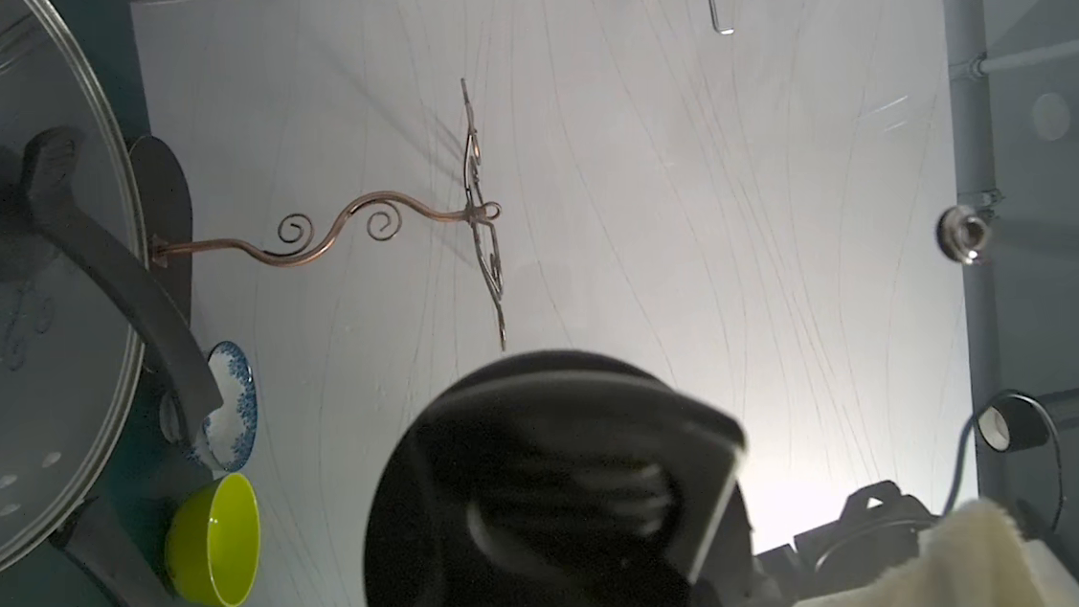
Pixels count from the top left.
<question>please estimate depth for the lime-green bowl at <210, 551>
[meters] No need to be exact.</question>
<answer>0.56 m</answer>
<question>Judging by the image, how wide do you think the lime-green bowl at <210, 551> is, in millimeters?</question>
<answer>93 mm</answer>
